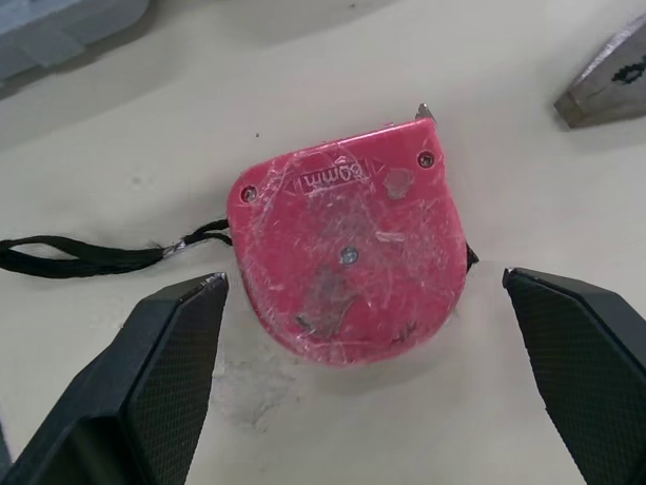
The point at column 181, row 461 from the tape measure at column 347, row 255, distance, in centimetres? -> roughly 5.5 cm
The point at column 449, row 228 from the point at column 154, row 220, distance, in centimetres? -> roughly 8.1 cm
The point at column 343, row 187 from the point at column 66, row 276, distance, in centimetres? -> roughly 8.2 cm
